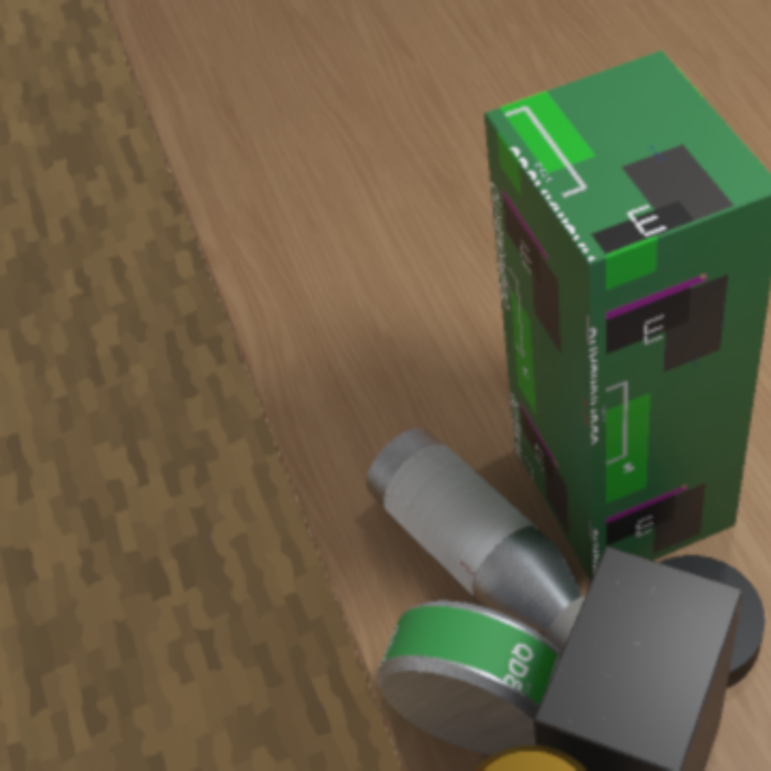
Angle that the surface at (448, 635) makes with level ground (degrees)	11
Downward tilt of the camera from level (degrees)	51
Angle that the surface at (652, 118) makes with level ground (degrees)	0
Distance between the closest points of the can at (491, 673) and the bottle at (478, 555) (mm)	14
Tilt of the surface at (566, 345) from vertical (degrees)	0
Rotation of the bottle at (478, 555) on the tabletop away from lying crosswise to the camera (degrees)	51
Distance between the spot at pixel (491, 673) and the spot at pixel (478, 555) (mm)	91
